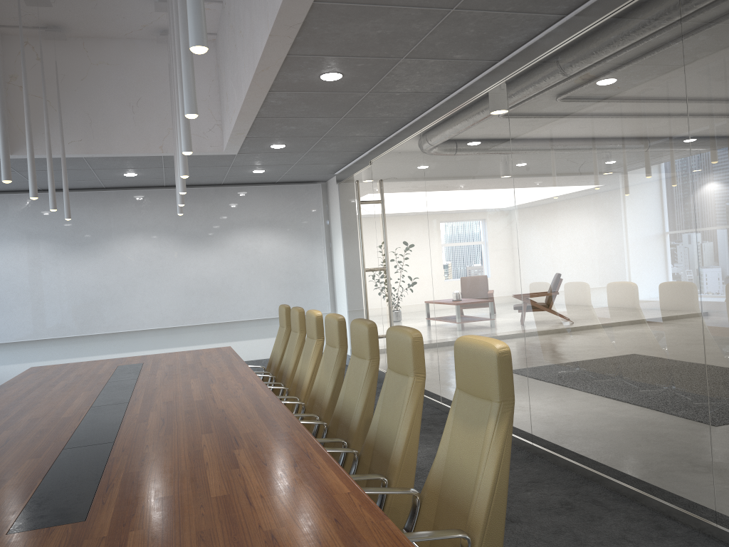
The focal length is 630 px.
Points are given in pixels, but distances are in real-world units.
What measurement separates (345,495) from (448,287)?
192 inches

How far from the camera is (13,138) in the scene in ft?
25.8

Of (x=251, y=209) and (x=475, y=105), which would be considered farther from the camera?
(x=251, y=209)

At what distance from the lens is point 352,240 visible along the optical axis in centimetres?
1074

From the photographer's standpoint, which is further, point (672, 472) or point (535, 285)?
point (535, 285)

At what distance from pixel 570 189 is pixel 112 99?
242 inches

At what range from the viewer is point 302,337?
6458 mm

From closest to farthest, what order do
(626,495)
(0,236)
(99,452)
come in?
(99,452) < (626,495) < (0,236)

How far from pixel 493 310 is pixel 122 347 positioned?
7.57 meters

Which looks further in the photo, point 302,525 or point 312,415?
point 312,415

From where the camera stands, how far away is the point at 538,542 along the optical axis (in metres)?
3.87

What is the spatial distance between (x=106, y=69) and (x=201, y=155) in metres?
1.60

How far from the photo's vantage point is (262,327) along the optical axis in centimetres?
1193

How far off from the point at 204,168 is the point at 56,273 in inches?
130

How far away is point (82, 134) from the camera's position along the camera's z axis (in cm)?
811

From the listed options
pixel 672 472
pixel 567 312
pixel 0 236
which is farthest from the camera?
pixel 0 236

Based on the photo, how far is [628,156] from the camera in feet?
13.8

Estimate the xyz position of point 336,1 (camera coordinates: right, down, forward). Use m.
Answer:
(-0.18, -1.77, 4.11)

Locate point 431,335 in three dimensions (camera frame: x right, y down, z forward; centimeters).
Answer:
(82, 75, 769)

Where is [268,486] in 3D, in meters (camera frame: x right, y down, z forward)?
(-0.39, 0.87, 2.57)

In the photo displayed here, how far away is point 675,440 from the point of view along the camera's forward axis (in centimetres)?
399

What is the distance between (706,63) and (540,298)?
90.9 inches

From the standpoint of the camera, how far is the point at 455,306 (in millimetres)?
6969
